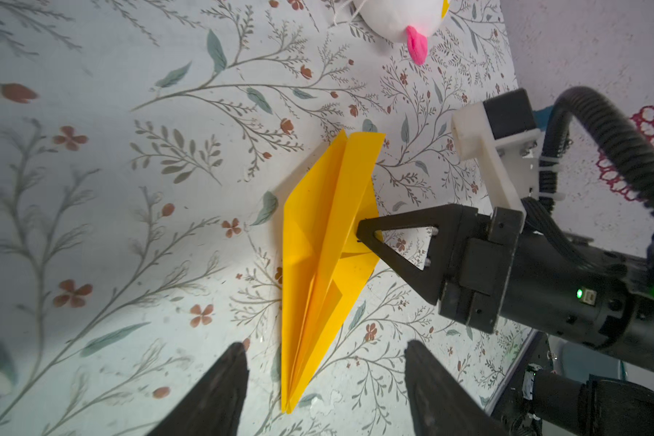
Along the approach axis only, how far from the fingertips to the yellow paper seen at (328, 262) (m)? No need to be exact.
0.09 m
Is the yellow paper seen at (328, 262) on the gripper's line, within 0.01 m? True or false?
False
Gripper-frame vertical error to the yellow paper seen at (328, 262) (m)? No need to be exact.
Down by 0.02 m
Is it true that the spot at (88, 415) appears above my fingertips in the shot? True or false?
False
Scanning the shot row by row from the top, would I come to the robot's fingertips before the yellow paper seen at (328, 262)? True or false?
False
